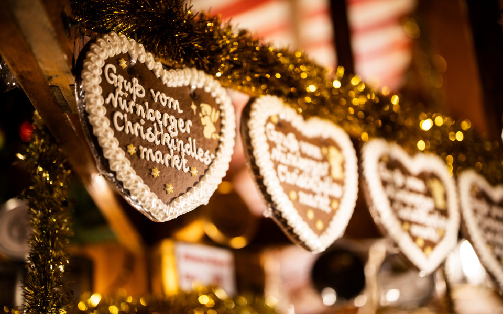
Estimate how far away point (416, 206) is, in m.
1.220
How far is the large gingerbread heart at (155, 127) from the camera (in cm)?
100.0
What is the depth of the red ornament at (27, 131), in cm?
138.0
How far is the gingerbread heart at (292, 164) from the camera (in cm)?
111.1
